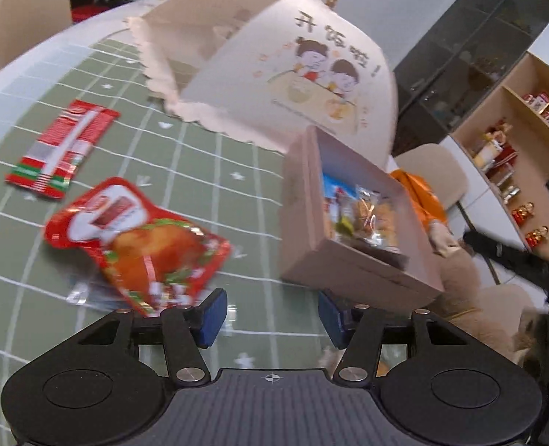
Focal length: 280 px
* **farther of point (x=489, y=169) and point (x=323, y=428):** point (x=489, y=169)
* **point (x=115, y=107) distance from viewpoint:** 26.6 centimetres
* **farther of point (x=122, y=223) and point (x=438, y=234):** point (x=438, y=234)
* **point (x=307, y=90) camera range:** 37.9 centimetres
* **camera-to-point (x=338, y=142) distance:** 36.0 centimetres
